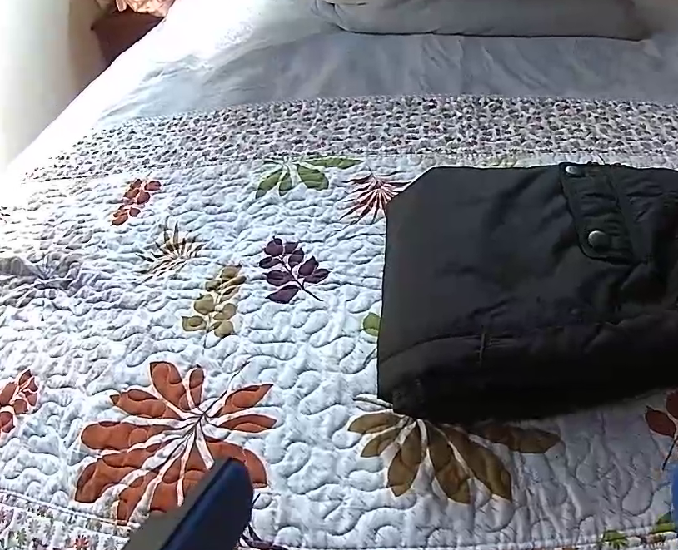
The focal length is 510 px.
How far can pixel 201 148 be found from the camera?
709 mm

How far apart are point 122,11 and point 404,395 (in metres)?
2.014

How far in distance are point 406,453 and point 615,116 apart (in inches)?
23.18

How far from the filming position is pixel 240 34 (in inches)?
41.11

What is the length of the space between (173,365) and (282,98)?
501 mm

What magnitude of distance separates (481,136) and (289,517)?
0.527m

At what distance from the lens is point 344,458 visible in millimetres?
362

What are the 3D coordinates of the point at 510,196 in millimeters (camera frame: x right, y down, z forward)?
(150, -72, 434)

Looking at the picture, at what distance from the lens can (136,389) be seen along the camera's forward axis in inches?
16.92

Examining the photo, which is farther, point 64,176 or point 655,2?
point 655,2

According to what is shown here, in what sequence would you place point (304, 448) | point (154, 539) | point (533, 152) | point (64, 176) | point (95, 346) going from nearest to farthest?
point (154, 539) < point (304, 448) < point (95, 346) < point (533, 152) < point (64, 176)

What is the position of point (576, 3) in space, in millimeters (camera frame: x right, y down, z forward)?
(456, -587, 880)

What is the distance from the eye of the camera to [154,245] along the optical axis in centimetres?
56.7

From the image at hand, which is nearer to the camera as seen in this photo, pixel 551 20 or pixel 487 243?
pixel 487 243

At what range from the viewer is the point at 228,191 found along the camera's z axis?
62.0 cm

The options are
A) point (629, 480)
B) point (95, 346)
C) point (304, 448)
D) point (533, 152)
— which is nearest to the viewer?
point (629, 480)

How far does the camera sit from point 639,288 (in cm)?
34.3

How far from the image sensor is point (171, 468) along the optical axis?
1.219 ft

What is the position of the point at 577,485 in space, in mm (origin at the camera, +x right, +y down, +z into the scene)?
(164, 150, 311)

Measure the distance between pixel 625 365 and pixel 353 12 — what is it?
971mm

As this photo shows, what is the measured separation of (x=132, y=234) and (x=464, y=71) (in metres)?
0.578

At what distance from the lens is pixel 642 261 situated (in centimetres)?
35.8

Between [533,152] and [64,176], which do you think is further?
[64,176]
